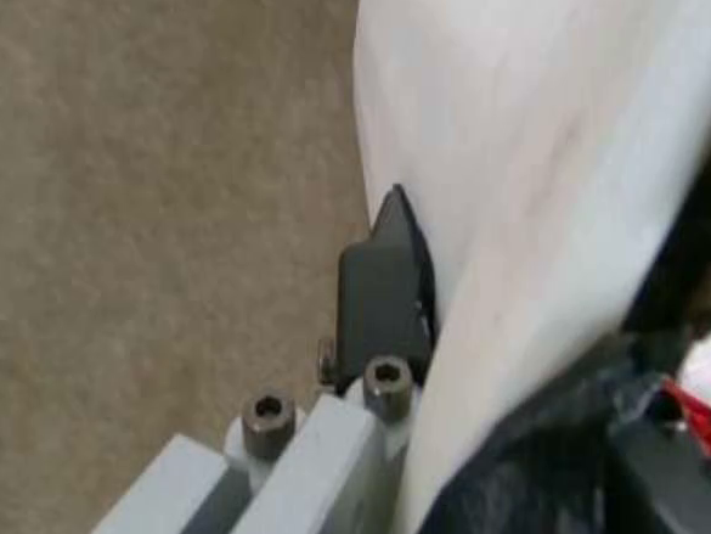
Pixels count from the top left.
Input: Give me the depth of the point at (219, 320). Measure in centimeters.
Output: 42.9
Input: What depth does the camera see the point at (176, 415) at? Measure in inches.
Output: 15.9
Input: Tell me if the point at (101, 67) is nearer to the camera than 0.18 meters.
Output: No.
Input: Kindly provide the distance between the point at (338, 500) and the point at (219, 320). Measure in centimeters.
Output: 36.5
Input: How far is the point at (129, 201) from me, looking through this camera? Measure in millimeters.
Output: 413
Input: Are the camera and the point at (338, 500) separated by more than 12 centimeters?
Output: No.
